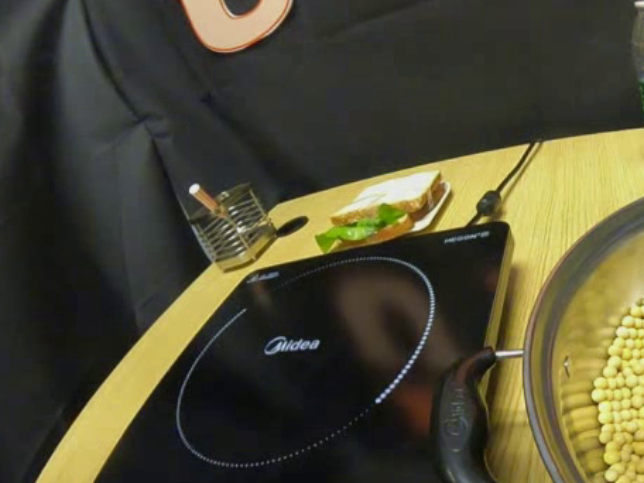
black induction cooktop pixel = <302, 372>
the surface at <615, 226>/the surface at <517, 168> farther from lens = the surface at <517, 168>
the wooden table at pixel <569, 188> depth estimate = 44.1cm
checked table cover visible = no
